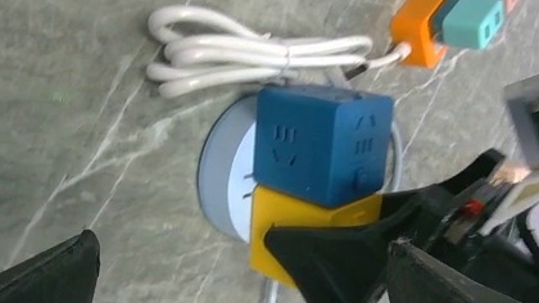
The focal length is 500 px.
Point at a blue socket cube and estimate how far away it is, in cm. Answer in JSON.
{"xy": [321, 135], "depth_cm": 27.5}
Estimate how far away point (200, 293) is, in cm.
35.1
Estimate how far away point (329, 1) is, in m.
0.367
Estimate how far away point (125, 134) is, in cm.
27.4
